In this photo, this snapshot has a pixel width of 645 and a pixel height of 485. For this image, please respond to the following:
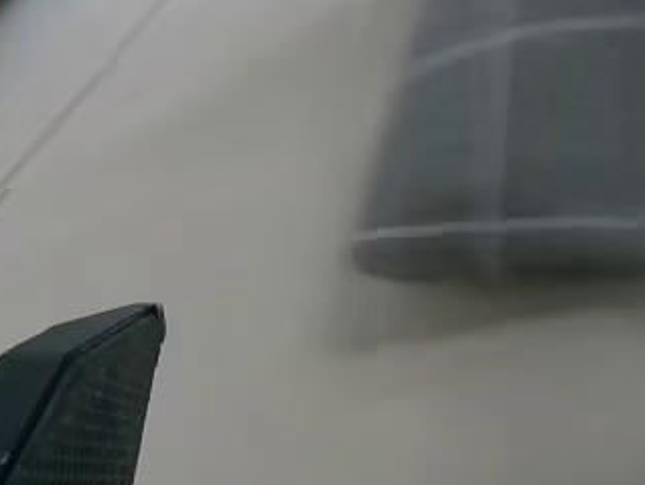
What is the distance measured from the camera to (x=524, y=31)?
0.512ft

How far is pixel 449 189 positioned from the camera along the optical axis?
150 millimetres

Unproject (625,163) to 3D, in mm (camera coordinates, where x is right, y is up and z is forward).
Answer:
(51, 13, 133)

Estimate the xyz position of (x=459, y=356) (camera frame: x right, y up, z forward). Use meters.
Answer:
(0.026, -0.021, 0.149)

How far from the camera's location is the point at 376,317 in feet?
0.539

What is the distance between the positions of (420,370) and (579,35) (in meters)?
0.070

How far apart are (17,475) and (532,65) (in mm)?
120

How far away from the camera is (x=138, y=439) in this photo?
0.095 metres

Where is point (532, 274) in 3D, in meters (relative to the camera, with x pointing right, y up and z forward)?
(0.038, -0.006, 0.144)

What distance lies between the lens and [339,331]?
16.8cm

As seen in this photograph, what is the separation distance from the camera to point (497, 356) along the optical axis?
144mm

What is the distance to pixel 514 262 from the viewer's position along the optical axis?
14.2 cm

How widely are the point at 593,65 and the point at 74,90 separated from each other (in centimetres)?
27.1

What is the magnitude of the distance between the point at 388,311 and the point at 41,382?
10.0 cm

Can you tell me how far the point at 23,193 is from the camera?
319 millimetres

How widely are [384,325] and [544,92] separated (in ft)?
0.180

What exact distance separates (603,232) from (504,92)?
3.6 centimetres

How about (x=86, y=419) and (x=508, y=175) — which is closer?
(x=86, y=419)

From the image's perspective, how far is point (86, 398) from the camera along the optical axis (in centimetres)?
7.6
